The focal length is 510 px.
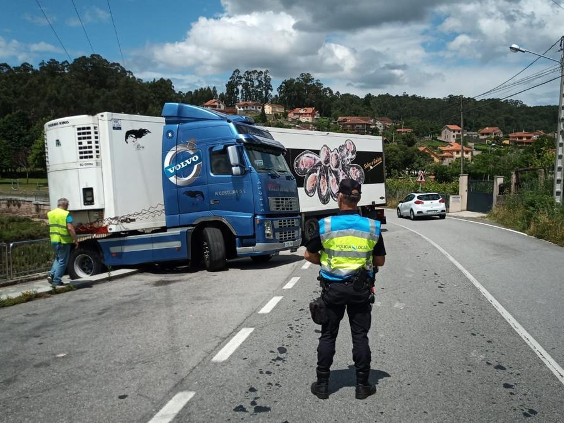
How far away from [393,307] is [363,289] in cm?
367

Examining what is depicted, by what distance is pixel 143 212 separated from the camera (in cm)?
1203

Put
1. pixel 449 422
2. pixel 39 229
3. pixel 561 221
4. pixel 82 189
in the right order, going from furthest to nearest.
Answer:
pixel 39 229 > pixel 561 221 > pixel 82 189 > pixel 449 422

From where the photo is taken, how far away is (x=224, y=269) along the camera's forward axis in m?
12.0

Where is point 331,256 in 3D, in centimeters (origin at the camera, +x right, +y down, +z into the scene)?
(41, 38, 426)

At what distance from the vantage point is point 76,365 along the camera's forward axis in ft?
17.7

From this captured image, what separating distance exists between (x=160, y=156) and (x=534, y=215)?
50.4 ft

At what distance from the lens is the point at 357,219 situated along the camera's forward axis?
169 inches

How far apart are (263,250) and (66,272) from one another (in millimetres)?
5017

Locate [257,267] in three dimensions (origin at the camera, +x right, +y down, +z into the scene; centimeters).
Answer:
(-59, 136, 1241)

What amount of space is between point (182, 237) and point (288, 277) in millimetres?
2600

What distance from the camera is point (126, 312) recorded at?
791cm

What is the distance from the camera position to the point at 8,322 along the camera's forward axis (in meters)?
7.62

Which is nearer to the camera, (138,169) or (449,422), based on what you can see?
(449,422)

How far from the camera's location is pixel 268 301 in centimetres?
824

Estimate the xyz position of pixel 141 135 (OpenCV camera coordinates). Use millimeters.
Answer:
(-3184, -1724, 11927)

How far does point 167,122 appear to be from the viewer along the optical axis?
12.5 m

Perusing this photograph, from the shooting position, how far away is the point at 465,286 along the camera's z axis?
30.4 feet

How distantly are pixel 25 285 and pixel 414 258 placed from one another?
8973 millimetres

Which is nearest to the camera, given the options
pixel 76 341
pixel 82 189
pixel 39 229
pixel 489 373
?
pixel 489 373

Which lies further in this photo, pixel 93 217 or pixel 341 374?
pixel 93 217

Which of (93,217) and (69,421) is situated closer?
(69,421)

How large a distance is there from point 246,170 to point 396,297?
4695 millimetres
